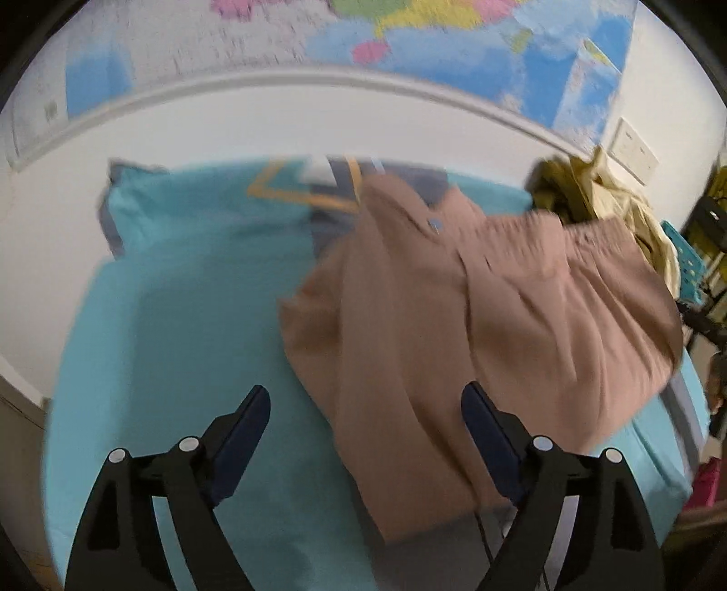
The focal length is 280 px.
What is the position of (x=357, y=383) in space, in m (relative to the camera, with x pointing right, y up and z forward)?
(-0.002, -0.034, 0.124)

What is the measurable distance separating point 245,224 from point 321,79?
0.17 m

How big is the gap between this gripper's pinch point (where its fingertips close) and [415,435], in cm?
3.7

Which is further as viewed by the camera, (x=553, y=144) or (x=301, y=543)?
(x=553, y=144)

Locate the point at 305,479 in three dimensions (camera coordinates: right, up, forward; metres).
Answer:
(-0.031, -0.091, 0.126)

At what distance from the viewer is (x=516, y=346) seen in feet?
0.44

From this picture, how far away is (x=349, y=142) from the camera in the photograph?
27.3cm

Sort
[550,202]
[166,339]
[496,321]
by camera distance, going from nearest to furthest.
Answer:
[496,321] < [166,339] < [550,202]

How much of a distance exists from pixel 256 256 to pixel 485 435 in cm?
21.9

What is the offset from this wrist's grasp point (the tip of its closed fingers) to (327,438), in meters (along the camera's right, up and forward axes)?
(-0.020, -0.038, 0.014)

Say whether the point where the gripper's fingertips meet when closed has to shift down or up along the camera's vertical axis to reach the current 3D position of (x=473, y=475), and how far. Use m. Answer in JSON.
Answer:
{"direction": "down", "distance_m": 0.036}

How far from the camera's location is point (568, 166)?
294mm

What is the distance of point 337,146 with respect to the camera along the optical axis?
0.27 meters

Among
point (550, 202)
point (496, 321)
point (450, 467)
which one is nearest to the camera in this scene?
point (450, 467)

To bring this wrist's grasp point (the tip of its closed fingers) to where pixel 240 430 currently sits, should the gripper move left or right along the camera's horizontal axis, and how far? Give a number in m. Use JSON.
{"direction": "left", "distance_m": 0.040}

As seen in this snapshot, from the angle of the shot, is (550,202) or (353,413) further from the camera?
(550,202)

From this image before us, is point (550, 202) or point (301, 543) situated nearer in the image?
point (301, 543)

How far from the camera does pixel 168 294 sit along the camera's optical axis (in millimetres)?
192

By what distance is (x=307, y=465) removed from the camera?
5.18 inches

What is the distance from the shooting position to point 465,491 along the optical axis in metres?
0.09

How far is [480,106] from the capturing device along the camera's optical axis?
24.9cm

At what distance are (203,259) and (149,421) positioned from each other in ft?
0.49

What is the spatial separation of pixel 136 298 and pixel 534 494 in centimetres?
28.3

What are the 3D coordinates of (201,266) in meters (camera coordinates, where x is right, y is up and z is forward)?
(-0.143, 0.038, 0.215)

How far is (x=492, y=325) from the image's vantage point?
138 mm

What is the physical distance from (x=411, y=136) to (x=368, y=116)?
0.192ft

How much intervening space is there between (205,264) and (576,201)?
1.567ft
